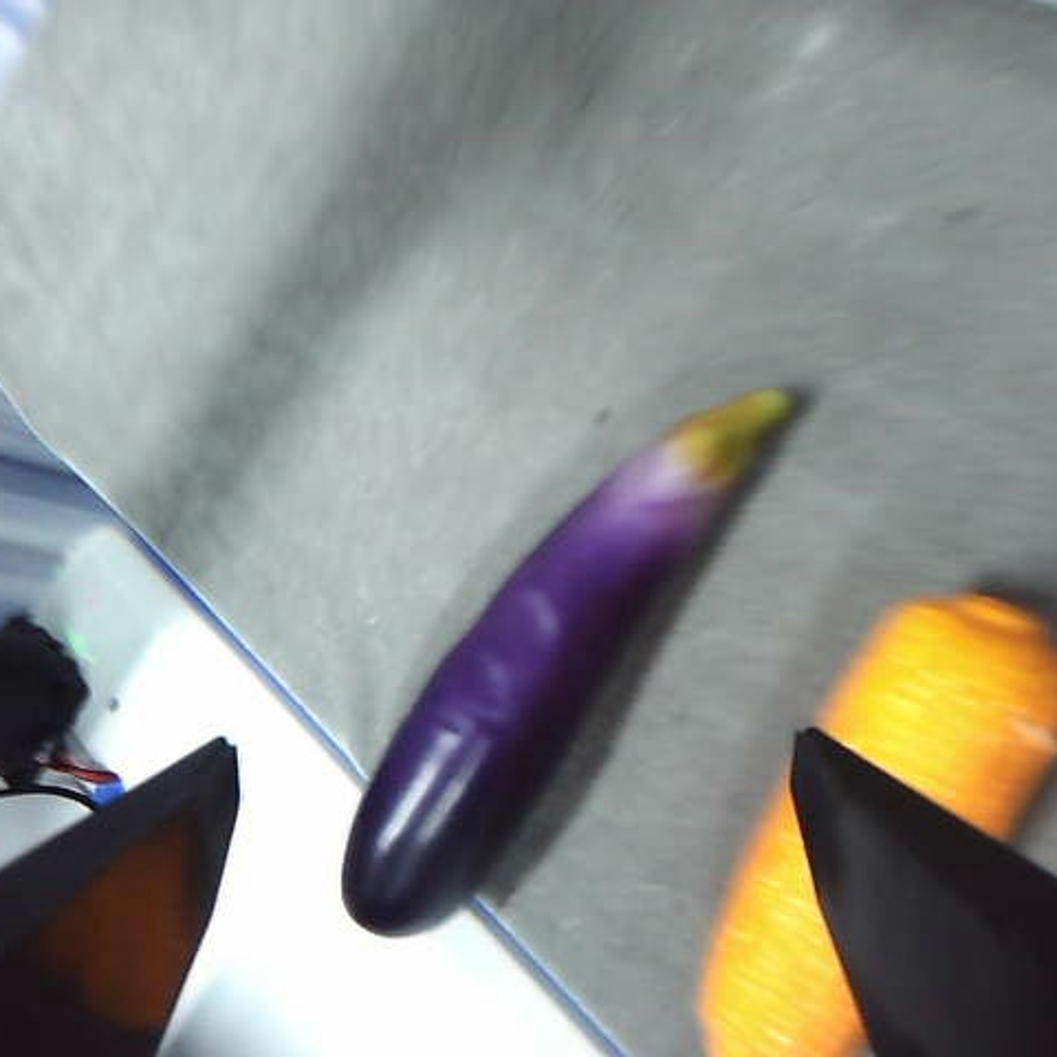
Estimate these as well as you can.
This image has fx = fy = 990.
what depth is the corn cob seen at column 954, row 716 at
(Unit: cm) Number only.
22.5
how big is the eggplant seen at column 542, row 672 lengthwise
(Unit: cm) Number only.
18.1
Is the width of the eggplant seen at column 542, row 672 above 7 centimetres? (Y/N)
N.
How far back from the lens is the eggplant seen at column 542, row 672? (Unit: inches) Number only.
11.3
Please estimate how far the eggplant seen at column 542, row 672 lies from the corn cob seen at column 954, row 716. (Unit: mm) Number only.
110
